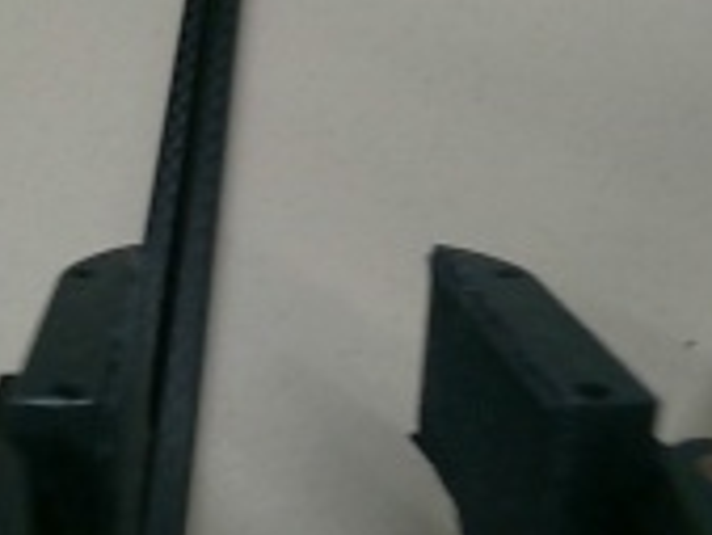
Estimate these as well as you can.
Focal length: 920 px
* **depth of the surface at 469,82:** 16.5cm
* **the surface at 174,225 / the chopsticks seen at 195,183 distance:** 0.9cm
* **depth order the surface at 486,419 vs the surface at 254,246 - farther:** The surface at 254,246
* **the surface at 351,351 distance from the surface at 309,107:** 4.8cm
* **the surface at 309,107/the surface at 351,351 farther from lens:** The surface at 309,107
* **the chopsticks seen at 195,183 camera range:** 15.3cm
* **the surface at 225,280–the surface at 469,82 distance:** 5.7cm
